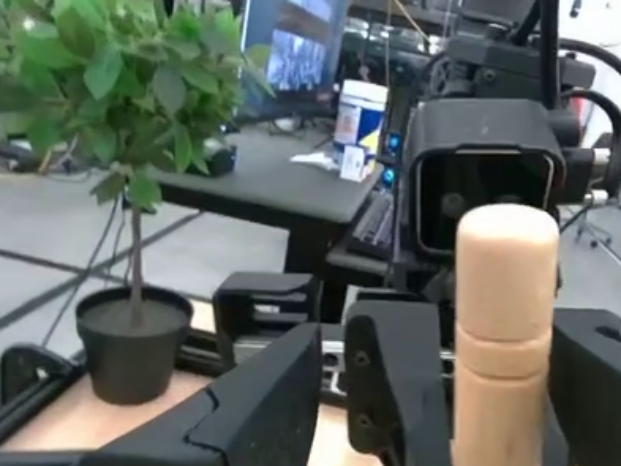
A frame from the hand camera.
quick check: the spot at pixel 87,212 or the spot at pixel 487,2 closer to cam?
The spot at pixel 87,212
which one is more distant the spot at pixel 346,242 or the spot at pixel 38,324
The spot at pixel 38,324
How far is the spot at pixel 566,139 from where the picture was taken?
16.3 cm
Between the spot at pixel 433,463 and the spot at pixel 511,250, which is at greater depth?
The spot at pixel 433,463
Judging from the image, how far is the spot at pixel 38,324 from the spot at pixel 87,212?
153.5 cm
